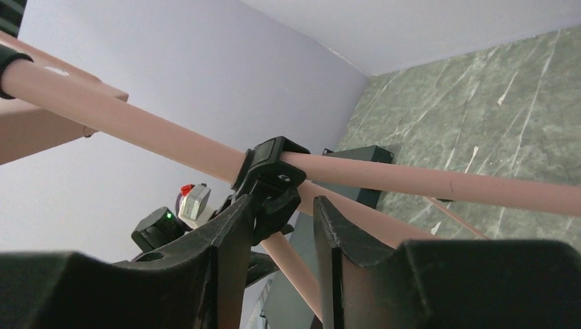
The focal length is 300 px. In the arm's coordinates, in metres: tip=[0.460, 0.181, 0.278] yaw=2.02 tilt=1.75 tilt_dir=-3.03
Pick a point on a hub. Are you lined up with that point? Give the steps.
Hub: pixel (270, 171)
Where the gripper would land if it went straight down: (284, 200)
Offset right in the image ≈ 0.008 m, after correcting for the viewing angle (in raw pixels, the point is left of the landing spot)
Offset up in the image ≈ 0.006 m
Image right, in the arm's axes = (cos(yaw), sin(yaw)) = (cos(2.02), sin(2.02)) = (-0.434, 0.901)
Image up, in the arm's axes = (-sin(yaw), cos(yaw)) = (-0.901, -0.434)
Move = offset right · image right + offset up · image up = 0.008 · (-0.434, 0.901) + 0.006 · (-0.901, -0.434) = (-0.009, 0.005) m
Target = tip + move = (0.460, 0.181) + (-0.009, 0.005) = (0.451, 0.186) m
Length of the move = √((-0.009)² + 0.005²) = 0.010 m
Lined up (within 0.02 m)? 0.010 < 0.02, so yes
